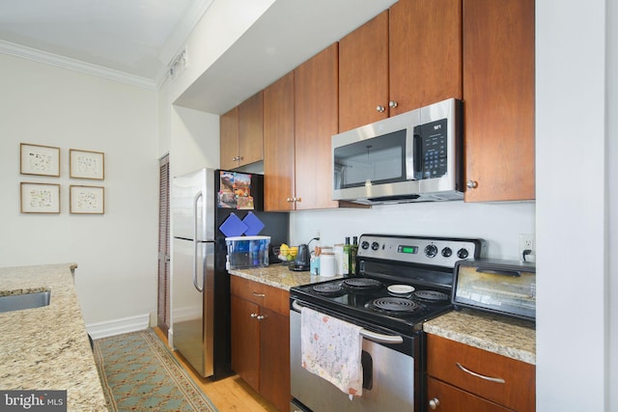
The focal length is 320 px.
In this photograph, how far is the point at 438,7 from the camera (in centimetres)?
149

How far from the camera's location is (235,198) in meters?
2.55

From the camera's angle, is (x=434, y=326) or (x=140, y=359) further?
(x=140, y=359)

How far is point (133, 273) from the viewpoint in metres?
3.54

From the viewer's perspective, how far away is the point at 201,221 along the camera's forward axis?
2.51m

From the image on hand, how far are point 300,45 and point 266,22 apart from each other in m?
0.32

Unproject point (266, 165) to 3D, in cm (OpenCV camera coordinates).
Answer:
(-36, -34, 269)

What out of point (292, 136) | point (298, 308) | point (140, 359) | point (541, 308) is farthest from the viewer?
point (140, 359)

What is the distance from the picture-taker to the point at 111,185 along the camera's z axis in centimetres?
343

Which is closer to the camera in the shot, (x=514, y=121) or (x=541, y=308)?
(x=541, y=308)

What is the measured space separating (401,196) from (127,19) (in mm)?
2494

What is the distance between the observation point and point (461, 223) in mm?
1745

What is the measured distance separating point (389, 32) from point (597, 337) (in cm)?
157

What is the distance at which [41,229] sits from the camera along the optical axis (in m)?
3.06

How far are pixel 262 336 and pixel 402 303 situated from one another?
3.51ft

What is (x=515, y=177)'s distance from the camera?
1.23 meters

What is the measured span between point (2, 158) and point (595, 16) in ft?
13.3

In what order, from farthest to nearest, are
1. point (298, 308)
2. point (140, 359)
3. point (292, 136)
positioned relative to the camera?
point (140, 359) > point (292, 136) > point (298, 308)

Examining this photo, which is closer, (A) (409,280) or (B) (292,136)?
(A) (409,280)

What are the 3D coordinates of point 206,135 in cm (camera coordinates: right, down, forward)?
(-106, -73, 334)

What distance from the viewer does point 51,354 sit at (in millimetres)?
801

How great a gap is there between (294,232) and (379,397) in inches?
68.3

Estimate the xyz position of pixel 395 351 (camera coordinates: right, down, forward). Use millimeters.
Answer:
(334, 564, 1248)
